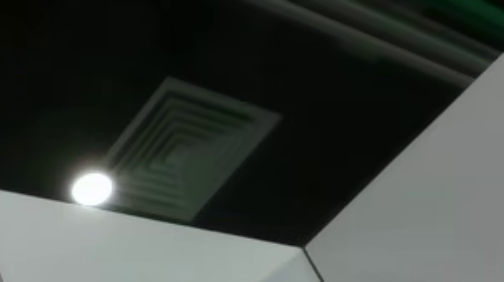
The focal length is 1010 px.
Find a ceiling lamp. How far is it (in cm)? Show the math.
Location: (92, 186)
Endpoints: (70, 188), (112, 188)
Size in the image = 112 - 70 = 42 px
Physical size ≈ 11.6 cm
Depth = focal length × physical size / size in the image = 1010 × 11.6 / 42 = 279.0 cm
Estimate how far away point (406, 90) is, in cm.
286.9
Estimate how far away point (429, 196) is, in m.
0.893
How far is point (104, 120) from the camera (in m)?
2.549
